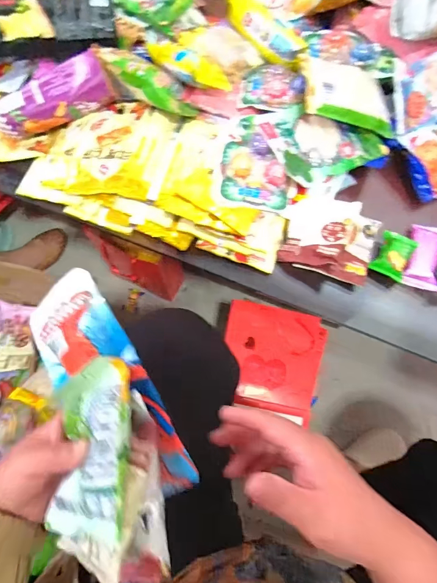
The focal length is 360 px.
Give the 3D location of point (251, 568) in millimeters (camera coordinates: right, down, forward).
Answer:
(31, 261, 345)

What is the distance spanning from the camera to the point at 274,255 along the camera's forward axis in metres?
0.478

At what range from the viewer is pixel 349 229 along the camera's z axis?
0.454m

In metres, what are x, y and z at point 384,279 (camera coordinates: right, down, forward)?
(0.222, -0.016, 0.485)

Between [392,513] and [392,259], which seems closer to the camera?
[392,513]

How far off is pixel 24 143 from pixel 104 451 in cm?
48.3

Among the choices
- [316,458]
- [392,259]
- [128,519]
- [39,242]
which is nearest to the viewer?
[128,519]

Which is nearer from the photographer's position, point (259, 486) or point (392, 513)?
point (259, 486)

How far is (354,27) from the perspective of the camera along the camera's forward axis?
23.13 inches

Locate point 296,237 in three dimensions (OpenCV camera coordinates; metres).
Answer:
(0.101, -0.070, 0.464)

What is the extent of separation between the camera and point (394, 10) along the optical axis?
521 millimetres

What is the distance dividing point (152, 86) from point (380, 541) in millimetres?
542

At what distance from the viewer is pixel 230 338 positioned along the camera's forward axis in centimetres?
73.9

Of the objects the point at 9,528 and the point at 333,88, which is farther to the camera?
the point at 333,88

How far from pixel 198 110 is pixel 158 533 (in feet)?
1.732

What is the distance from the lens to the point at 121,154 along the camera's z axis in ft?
1.618

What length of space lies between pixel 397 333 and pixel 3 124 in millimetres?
949

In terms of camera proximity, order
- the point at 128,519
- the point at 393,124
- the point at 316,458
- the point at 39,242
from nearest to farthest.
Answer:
1. the point at 128,519
2. the point at 316,458
3. the point at 393,124
4. the point at 39,242

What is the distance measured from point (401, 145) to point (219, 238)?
30.4cm

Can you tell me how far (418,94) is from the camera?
51.9 cm

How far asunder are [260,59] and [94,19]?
25.1 cm

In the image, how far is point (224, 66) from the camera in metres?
0.529

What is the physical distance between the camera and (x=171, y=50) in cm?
52.3
